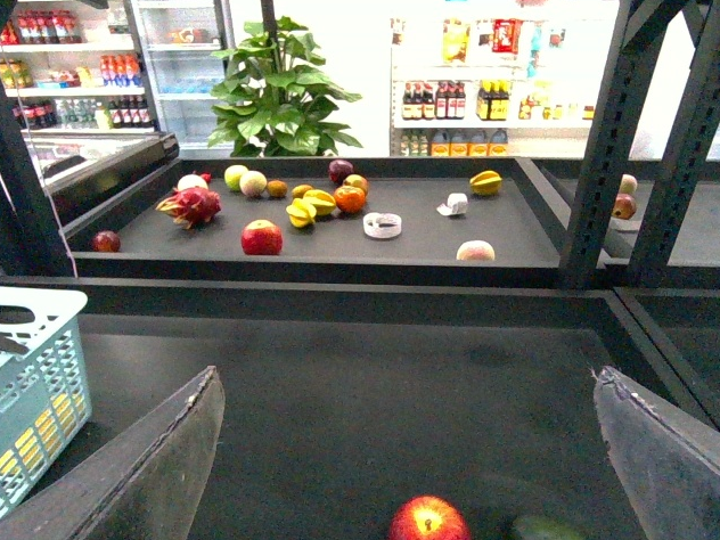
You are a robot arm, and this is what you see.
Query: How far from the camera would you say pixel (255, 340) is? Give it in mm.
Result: Approximately 787 mm.
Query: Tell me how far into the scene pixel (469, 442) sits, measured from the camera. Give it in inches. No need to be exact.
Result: The camera is 23 in from pixel (469, 442).
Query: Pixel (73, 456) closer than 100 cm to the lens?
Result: yes
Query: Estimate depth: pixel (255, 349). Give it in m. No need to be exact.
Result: The depth is 0.77 m.
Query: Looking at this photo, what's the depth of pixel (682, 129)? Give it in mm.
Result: Looks like 686 mm.
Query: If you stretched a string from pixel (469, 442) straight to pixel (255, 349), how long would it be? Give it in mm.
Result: The distance is about 377 mm.
